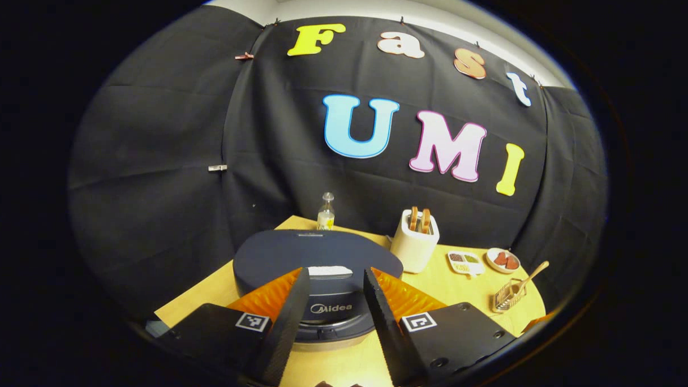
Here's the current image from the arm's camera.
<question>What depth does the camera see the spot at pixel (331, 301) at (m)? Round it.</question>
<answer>0.13 m</answer>
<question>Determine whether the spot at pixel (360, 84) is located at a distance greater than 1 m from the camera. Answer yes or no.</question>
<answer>no</answer>
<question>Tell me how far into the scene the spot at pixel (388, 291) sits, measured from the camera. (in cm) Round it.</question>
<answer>11 cm</answer>
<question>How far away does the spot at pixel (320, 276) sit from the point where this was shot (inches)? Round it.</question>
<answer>6 in</answer>
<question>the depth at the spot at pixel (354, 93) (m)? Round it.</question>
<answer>0.70 m</answer>
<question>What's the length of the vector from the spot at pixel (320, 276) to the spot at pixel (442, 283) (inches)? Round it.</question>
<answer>21 in</answer>
